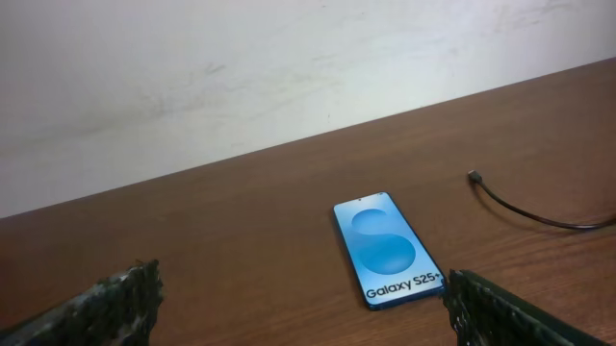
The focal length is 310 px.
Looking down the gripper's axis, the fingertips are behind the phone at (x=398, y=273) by 15.3 centimetres.
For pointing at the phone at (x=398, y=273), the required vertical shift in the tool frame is down.
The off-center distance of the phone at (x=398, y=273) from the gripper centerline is 8.5 centimetres to the right.
